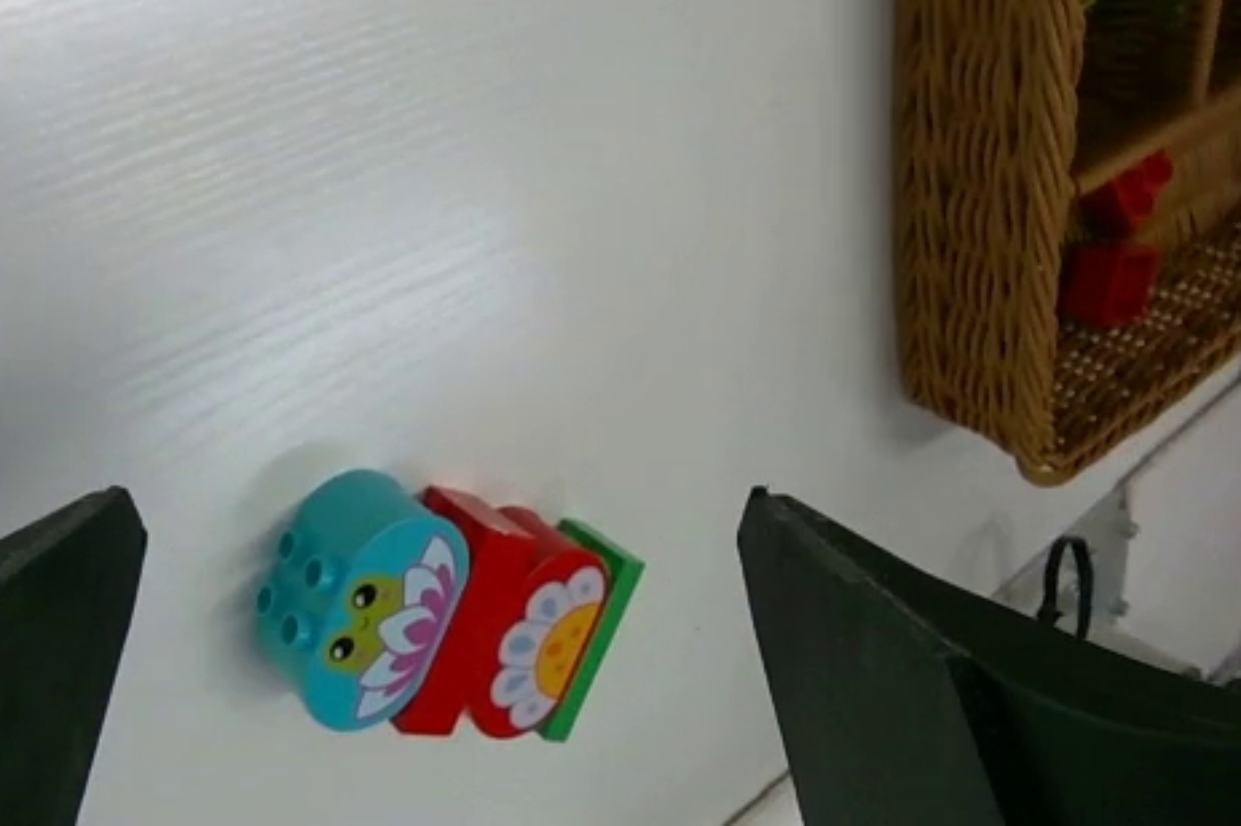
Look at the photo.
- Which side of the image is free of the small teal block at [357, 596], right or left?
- Right
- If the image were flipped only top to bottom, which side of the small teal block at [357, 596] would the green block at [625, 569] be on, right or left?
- Right
